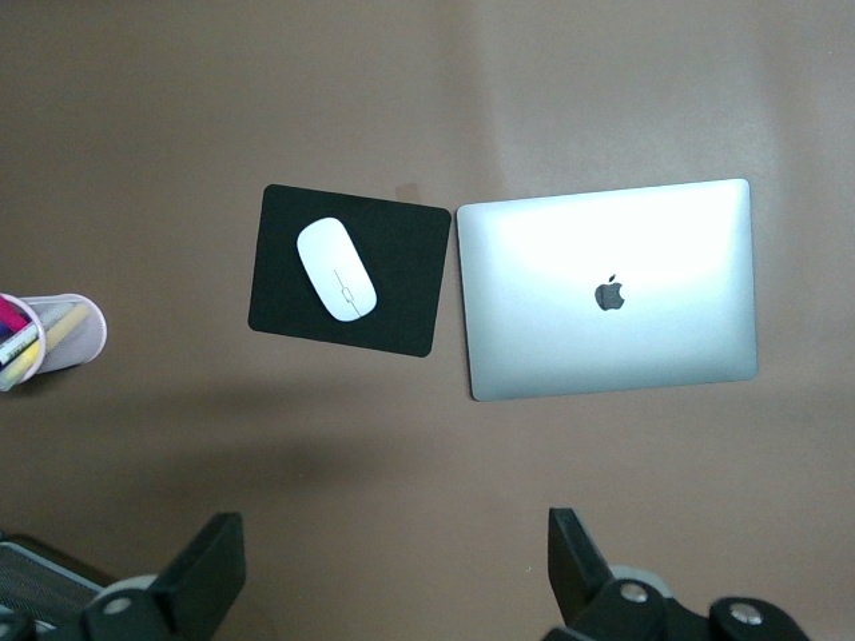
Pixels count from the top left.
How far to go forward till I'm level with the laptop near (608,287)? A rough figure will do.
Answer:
39 cm
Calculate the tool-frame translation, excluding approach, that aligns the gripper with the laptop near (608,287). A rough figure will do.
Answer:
right 20 cm / up 7 cm
